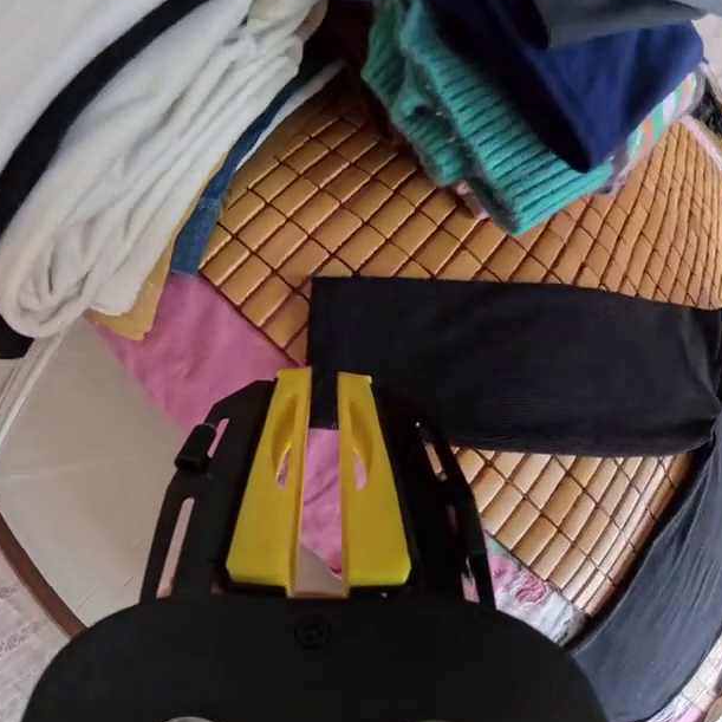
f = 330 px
The z-distance from the camera to the spot at (557, 235) is 0.276m.
The spot at (320, 115) lies at roughly 0.270m from the camera.
Depth-wise, the spot at (577, 506) exceeds the spot at (518, 175) by 0.081m.
In camera coordinates, the spot at (222, 279) has a depth of 0.241m.
